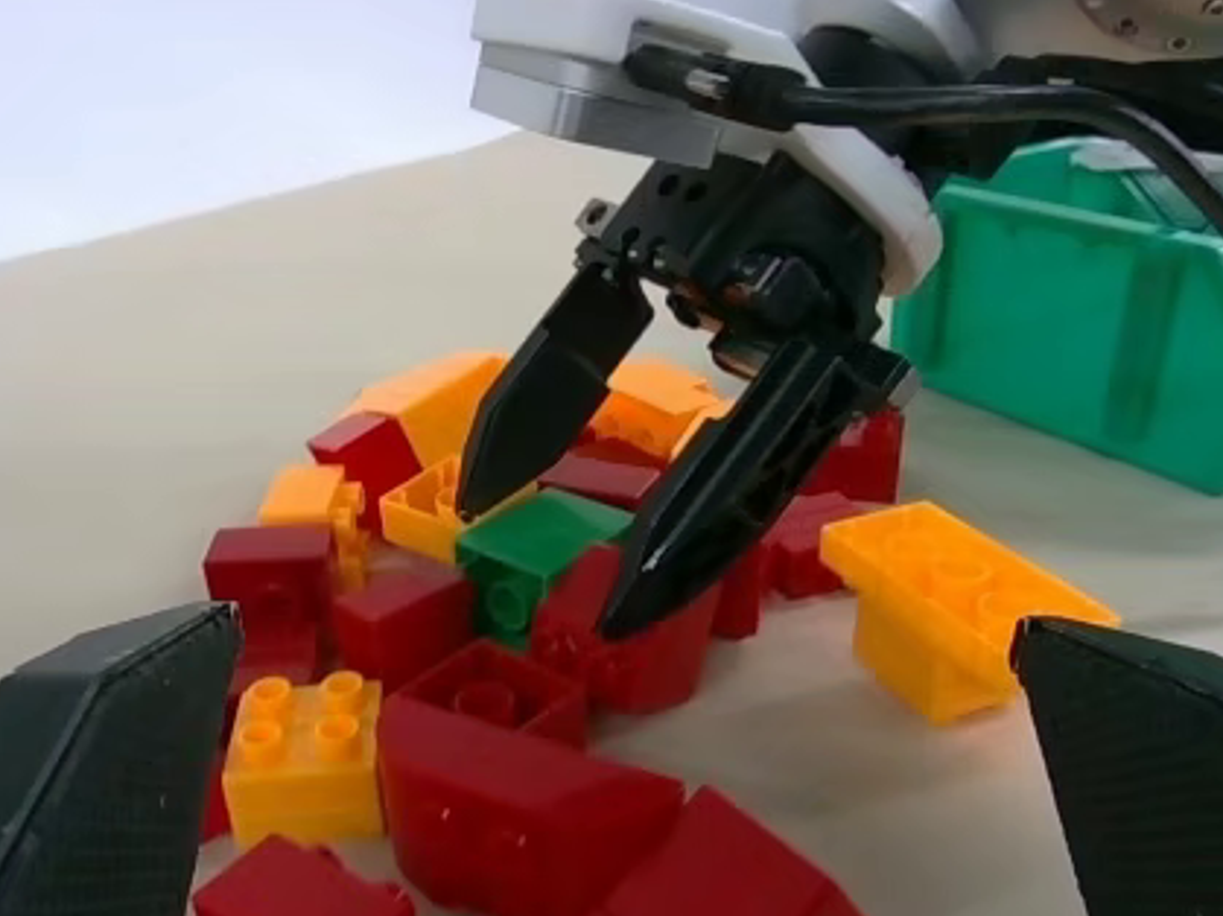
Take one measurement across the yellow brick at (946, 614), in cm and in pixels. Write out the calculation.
Actual size ≈ 3.9 cm
Edge pixels: (897, 695), (991, 541)
Size in the image = √((991 − 897)² + (695 − 541)²) = 180 px
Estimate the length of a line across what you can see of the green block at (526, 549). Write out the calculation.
Actual size ≈ 3.9 cm
Edge pixels: (476, 609), (573, 496)
Size in the image = √((573 − 476)² + (609 − 496)²) = 149 px
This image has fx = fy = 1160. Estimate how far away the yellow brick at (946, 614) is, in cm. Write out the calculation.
Distance from the camera = focal length × actual size / size in the image = 1160 × 3.9 / 180 = 25.1 cm
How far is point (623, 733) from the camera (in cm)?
25.8
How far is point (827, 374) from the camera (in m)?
0.234
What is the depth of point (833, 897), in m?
0.170
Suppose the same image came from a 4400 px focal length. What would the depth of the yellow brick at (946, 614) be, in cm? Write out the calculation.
Distance from the camera = focal length × actual size / size in the image = 4400 × 3.9 / 180 = 95.3 cm
